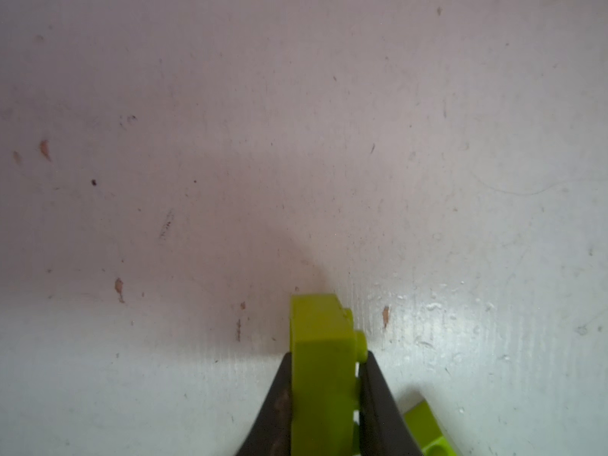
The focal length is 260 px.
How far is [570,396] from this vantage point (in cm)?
11.3

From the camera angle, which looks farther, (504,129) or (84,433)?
(84,433)

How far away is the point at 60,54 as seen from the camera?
11.5 centimetres

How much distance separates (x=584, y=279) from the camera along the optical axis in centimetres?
10.6

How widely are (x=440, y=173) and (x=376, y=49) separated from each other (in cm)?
5.6

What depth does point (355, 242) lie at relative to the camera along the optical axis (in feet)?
0.372

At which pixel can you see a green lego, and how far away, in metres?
(322, 379), 0.074 metres

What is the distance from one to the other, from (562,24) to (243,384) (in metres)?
0.204

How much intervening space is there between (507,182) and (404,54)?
0.068 metres

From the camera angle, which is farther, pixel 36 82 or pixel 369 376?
pixel 36 82

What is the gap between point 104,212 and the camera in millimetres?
122

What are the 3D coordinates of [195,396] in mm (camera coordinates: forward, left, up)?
(130, 52, -76)

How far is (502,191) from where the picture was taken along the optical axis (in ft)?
0.343

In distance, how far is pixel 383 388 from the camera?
0.241 ft

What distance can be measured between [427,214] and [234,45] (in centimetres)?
10.6

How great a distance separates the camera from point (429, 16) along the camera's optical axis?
99 millimetres

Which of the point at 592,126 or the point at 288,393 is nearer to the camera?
the point at 288,393

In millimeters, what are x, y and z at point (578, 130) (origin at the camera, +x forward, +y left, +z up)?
(99, -118, 39)
